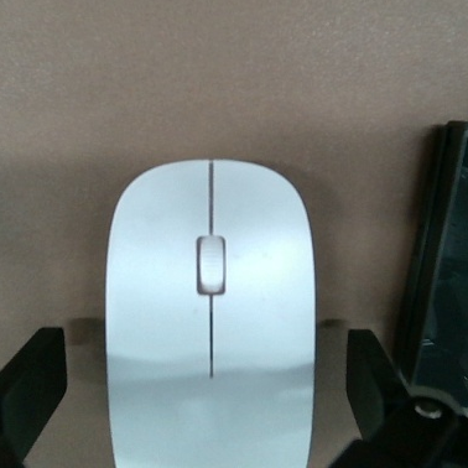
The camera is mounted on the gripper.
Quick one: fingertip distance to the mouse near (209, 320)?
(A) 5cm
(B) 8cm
A
